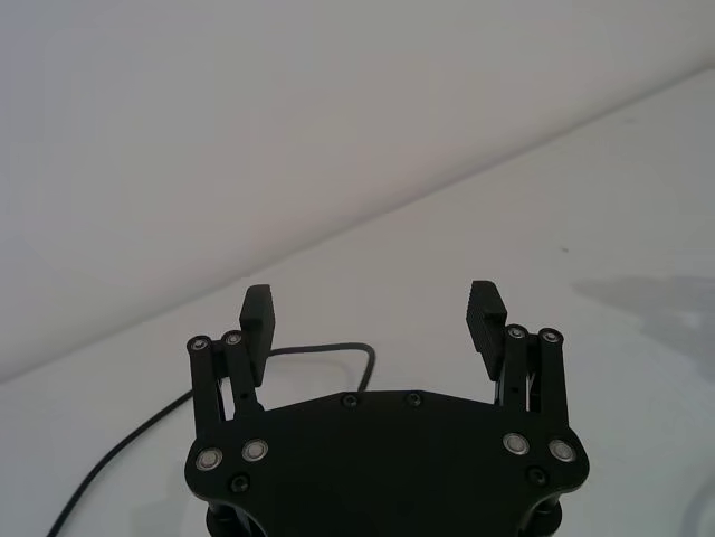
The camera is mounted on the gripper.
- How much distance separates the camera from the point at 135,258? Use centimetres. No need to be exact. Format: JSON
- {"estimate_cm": 39}
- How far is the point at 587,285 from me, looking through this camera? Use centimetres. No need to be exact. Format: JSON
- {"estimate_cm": 35}
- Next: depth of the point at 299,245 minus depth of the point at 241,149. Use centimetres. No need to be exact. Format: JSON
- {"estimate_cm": 6}
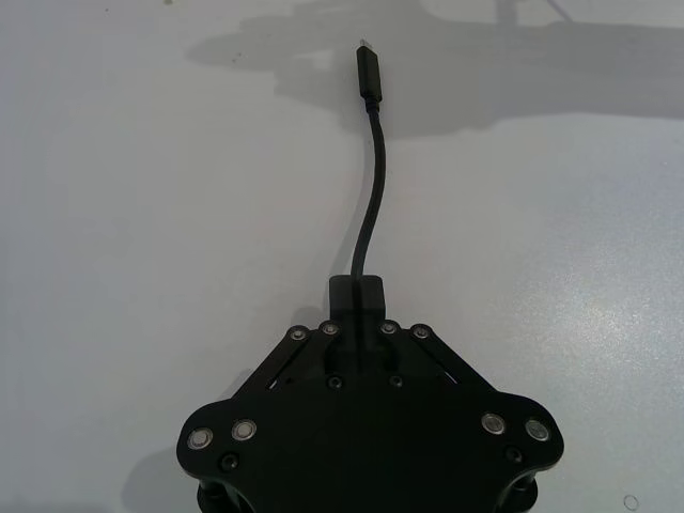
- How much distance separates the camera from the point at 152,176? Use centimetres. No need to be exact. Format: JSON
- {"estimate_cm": 22}
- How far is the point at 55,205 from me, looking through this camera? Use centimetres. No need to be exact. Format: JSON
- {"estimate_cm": 21}
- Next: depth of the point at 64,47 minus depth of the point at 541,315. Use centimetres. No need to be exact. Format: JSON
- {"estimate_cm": 8}
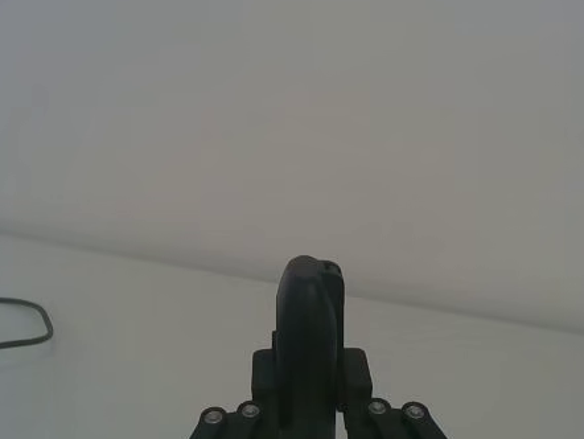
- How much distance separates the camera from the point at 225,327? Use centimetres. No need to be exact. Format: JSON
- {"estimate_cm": 44}
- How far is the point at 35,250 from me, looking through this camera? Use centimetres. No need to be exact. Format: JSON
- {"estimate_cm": 60}
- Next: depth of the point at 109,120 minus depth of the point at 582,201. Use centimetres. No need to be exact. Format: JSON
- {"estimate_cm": 11}
